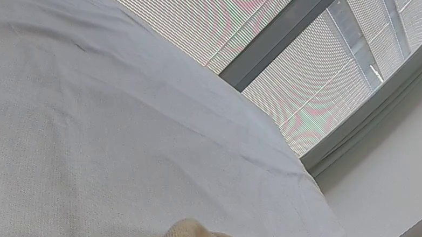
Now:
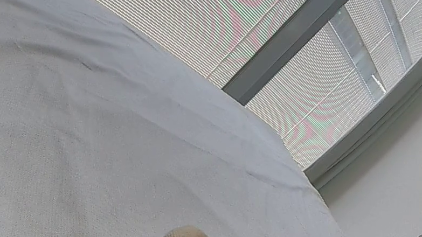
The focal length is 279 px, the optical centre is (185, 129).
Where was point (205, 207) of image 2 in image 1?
[198, 187]
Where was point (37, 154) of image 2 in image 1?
[29, 130]
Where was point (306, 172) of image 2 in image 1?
[301, 159]
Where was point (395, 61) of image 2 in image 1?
[393, 51]
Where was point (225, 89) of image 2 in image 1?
[221, 75]
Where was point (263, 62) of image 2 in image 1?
[260, 48]
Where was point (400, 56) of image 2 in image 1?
[398, 47]
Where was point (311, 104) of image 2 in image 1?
[307, 92]
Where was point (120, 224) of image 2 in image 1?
[112, 200]
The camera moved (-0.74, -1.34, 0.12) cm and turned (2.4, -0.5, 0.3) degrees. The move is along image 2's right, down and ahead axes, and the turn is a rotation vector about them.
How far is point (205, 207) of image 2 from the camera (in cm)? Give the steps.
Match in image 1: (198, 187)
Lens distortion: small
With the camera's turn undone = (198, 187) rotated by (-2.4, 0.5, -0.3) degrees = (201, 199)
Disparity in y = 199 - 207 = -8 px, too small to triangulate
Estimated depth ~ 45.7 cm
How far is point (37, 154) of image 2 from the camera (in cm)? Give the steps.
Match in image 1: (29, 130)
Lens distortion: too large to triangulate
Estimated depth ~ 28.5 cm
